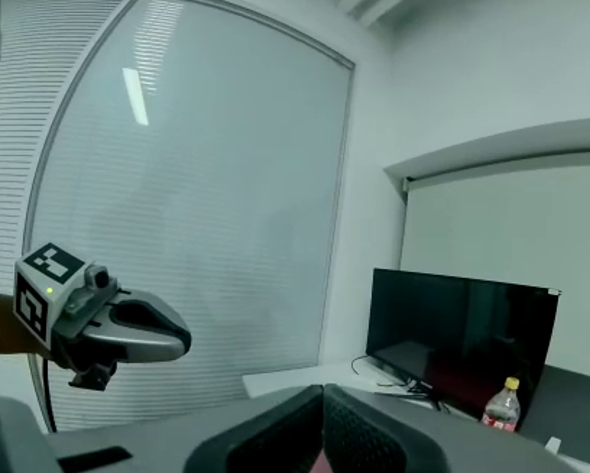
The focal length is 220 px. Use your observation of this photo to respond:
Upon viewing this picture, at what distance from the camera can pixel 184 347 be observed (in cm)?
18.3

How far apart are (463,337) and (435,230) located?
603 mm

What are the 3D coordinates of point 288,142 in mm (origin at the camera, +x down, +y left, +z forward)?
(-386, 32, 900)

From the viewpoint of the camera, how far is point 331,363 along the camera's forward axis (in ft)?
2.895

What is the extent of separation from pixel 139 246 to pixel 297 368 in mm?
756

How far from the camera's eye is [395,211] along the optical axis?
1143 millimetres

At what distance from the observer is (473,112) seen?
690 millimetres

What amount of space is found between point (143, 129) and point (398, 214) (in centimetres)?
120.7

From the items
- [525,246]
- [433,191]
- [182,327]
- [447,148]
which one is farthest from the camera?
[433,191]

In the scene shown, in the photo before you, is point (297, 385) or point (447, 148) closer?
point (297, 385)

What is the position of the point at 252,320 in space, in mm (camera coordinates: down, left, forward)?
(305, 165, 772)

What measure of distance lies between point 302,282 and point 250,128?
0.641 meters

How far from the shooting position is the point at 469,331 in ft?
1.392

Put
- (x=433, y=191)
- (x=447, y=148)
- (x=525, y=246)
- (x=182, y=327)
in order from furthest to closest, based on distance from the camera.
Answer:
(x=433, y=191) > (x=447, y=148) > (x=525, y=246) > (x=182, y=327)

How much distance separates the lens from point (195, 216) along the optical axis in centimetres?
73.2

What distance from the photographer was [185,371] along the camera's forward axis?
0.649 m

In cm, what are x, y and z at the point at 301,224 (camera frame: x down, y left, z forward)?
(-4.8, -2.5, 89.7)

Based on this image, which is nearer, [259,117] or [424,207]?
[259,117]

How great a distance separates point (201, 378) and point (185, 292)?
0.318m

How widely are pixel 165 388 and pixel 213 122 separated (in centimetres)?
95.9

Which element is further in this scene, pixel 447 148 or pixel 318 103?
pixel 318 103

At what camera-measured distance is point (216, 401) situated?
0.672m

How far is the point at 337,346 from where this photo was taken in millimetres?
914
